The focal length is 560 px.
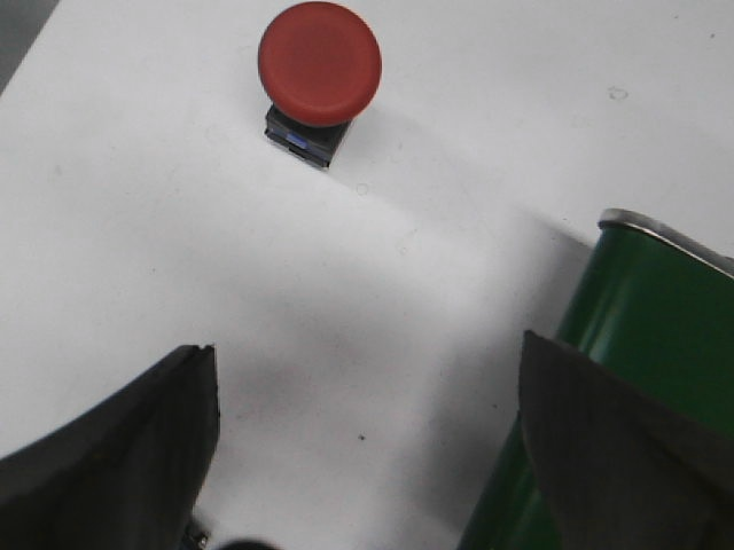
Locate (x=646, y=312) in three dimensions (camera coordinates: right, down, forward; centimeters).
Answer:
(9.3, 2.1, 18.9)

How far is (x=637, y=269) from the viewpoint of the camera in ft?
0.62

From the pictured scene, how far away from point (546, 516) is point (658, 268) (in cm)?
8.9

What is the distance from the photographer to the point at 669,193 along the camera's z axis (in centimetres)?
26.7

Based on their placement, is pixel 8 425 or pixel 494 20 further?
pixel 494 20

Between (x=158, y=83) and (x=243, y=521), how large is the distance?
0.628 ft

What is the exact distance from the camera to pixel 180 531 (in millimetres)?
94

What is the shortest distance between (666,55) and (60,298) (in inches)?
11.64

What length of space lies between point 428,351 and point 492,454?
54mm

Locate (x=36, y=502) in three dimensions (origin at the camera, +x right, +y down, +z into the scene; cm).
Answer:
(-3.6, 2.7, 6.1)

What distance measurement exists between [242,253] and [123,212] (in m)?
0.05

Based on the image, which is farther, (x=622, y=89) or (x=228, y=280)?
(x=622, y=89)

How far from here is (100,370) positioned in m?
0.24

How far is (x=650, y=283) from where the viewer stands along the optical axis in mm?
190

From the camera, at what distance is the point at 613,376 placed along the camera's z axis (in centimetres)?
9.6

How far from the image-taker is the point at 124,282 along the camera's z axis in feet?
0.78

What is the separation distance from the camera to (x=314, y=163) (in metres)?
0.25

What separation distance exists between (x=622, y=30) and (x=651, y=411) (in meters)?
0.24

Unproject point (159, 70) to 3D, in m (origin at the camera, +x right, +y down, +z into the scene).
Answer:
(-0.090, -0.078, 0.245)

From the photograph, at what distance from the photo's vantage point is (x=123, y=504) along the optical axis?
74mm
